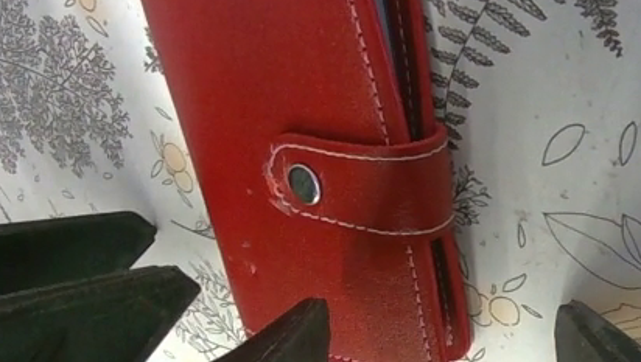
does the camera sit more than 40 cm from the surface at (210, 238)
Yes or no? No
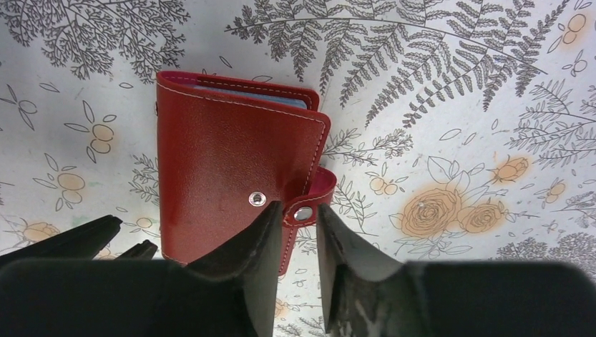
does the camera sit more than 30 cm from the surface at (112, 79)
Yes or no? No
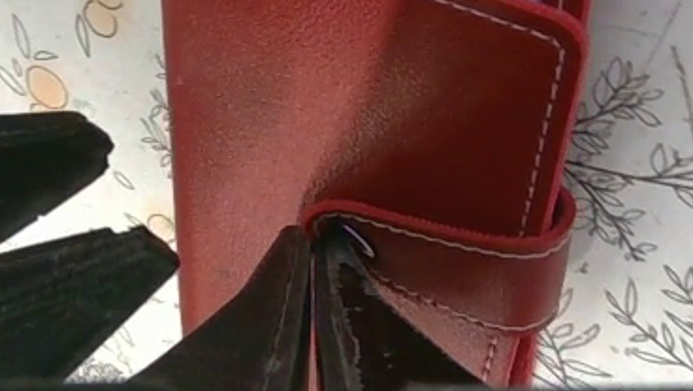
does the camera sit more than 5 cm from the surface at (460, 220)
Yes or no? Yes
